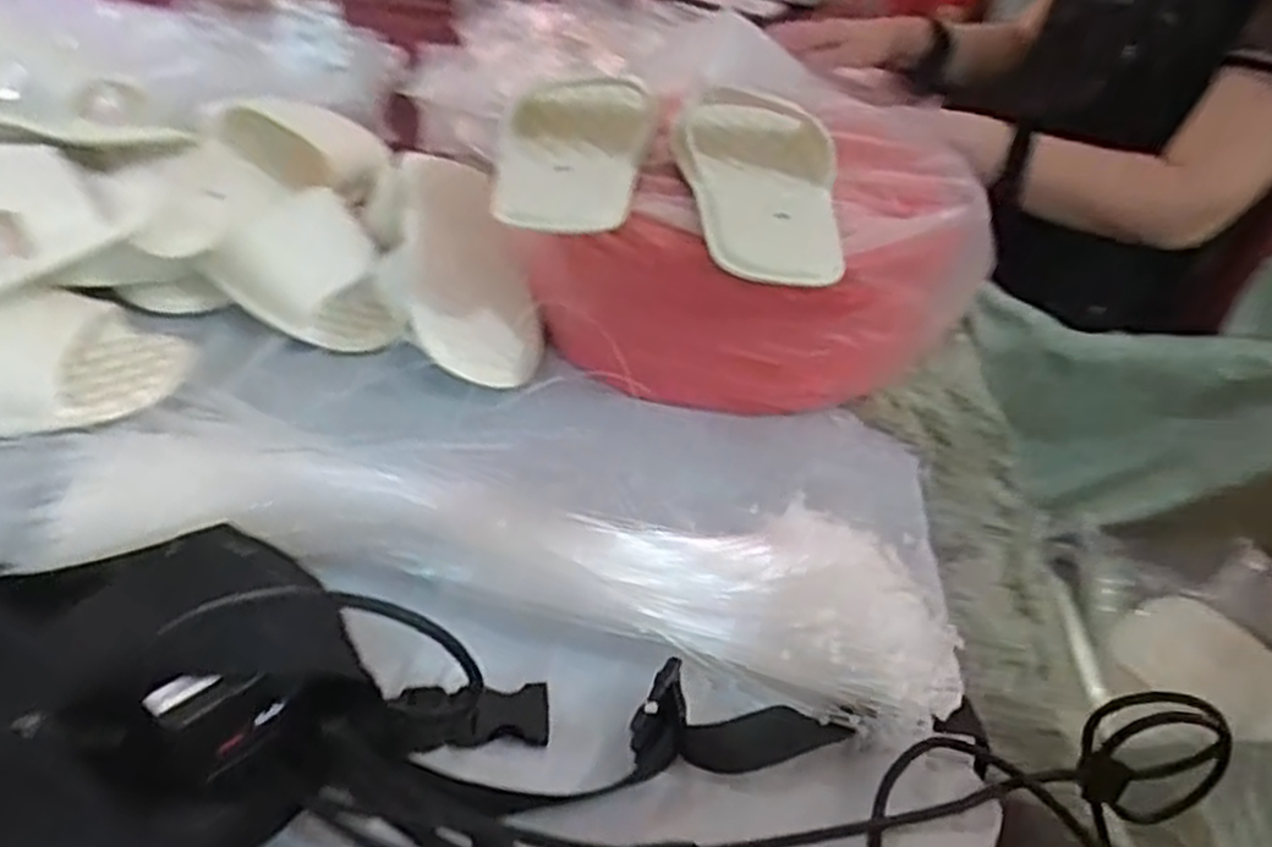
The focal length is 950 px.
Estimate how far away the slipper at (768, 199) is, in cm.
59.9
